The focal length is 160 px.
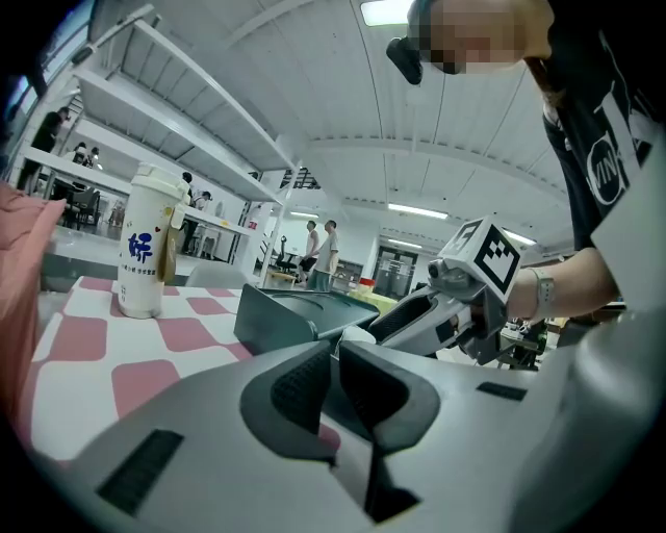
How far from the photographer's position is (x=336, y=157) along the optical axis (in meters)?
2.573

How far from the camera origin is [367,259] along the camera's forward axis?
4331 millimetres

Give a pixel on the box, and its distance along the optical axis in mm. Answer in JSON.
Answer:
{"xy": [276, 319], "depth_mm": 163}

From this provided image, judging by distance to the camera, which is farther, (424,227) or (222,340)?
(424,227)

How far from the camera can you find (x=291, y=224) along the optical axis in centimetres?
476.4

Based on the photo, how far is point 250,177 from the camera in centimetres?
111.9

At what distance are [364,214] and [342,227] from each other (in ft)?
2.424

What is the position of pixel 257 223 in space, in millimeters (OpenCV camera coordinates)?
(-834, -466, 1622)

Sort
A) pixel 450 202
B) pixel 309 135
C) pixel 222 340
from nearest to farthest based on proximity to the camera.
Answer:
pixel 222 340 → pixel 309 135 → pixel 450 202

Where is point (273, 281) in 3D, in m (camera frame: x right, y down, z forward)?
(-0.724, 0.202, 1.842)

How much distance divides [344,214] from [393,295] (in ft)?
9.142

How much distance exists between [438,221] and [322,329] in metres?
4.444

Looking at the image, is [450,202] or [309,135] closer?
[309,135]

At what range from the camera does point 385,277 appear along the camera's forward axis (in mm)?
4602

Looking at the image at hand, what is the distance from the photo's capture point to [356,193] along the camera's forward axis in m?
3.690

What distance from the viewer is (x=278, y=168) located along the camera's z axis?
1587 millimetres

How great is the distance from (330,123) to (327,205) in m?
2.544

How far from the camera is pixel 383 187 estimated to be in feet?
10.246
